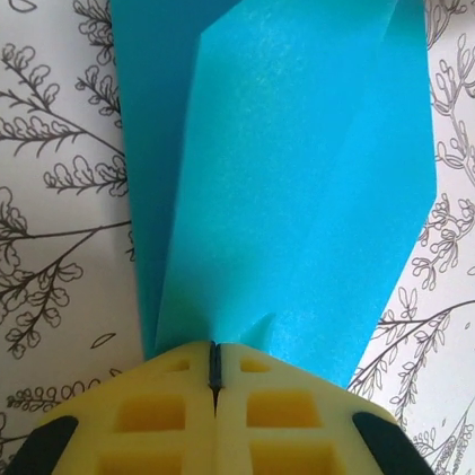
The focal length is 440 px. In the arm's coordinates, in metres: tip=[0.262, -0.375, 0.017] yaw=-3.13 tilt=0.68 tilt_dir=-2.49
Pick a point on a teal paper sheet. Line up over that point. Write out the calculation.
Teal paper sheet: pixel (298, 204)
Going straight down, the gripper lands at: (206, 360)
Offset right in the image: about 0.023 m
Offset up in the image: about 0.034 m
Image right, in the arm's axes = (cos(yaw), sin(yaw)) = (cos(-3.13), sin(-3.13)) = (-1.000, -0.012)
Image up, in the arm's axes = (-sin(yaw), cos(yaw)) = (0.012, -1.000)
Move = offset right * image right + offset up * image up = 0.023 * (-1.000, -0.012) + 0.034 * (0.012, -1.000) = (-0.023, -0.034) m
Target = tip + move = (0.262, -0.375) + (-0.023, -0.034) = (0.239, -0.409) m
Distance to move = sqrt((-0.023)^2 + (-0.034)^2) = 0.041 m
Already lined up (within 0.02 m)? 0.041 >= 0.02, so no
